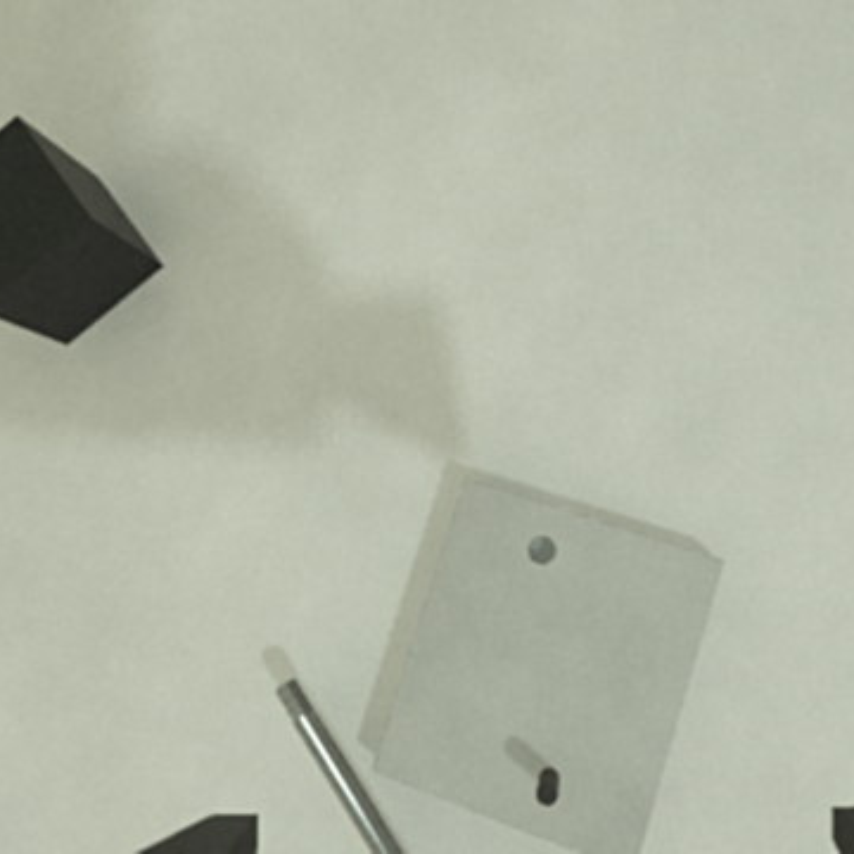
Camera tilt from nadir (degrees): 14°
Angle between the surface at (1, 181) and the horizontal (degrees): 0°
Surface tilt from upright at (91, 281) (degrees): 0°
